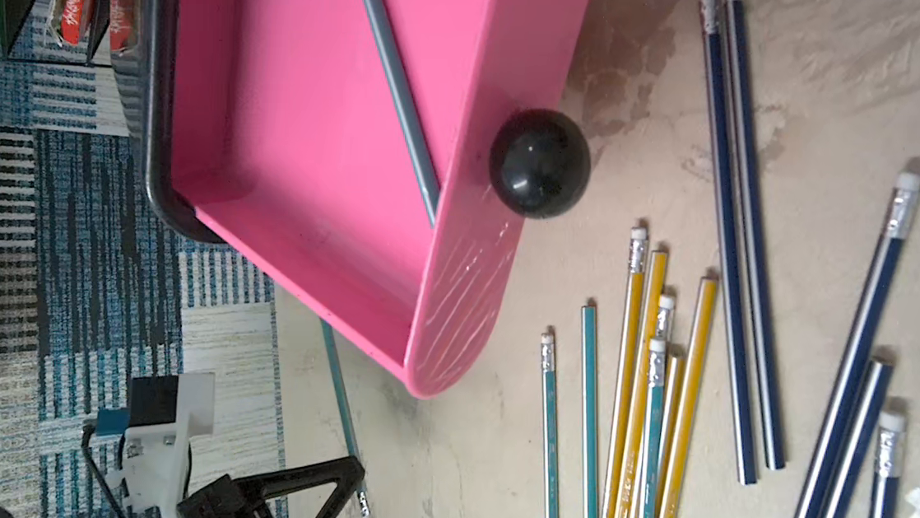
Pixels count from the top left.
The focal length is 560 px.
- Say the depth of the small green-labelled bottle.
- The camera can't see the small green-labelled bottle from here.
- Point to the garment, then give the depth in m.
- The camera can't see the garment from here.
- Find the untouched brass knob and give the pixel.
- I don't see the untouched brass knob anywhere in the frame.
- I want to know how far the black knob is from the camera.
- 0.160 m.
